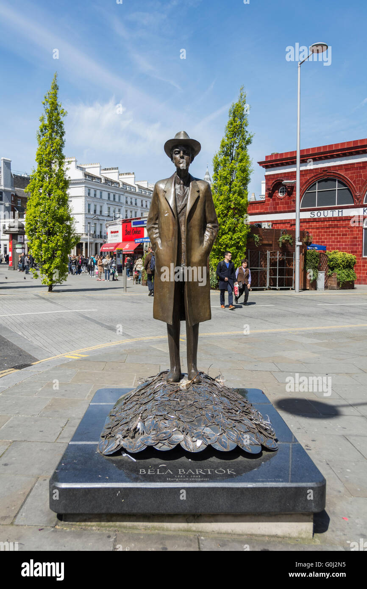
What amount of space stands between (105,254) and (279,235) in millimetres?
51395

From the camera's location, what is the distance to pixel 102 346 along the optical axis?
8.45 m

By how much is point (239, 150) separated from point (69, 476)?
68.4 ft

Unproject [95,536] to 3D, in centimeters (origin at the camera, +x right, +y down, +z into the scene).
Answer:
(-55, 152, 269)

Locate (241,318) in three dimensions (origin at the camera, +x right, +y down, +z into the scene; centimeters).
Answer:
(174, 70, 1286)

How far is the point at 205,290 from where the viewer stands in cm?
375

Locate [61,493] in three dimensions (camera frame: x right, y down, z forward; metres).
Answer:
(-0.77, 1.25, 2.71)

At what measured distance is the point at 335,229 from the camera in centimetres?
2945

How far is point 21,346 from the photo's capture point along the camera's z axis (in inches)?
332

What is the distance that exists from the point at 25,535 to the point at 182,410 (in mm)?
1317

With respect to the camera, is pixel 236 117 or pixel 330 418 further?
pixel 236 117

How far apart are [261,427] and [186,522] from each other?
91 cm

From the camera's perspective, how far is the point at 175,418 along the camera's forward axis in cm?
325

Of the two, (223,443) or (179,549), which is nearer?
(179,549)

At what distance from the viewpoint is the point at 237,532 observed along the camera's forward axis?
2791 millimetres

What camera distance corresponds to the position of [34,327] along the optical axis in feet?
34.6

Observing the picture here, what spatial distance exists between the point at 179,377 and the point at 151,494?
4.35 ft

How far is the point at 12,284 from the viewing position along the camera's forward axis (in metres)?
24.6

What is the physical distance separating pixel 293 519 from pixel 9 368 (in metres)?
5.33

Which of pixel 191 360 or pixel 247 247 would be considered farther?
pixel 247 247

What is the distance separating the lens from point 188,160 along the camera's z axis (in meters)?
3.76
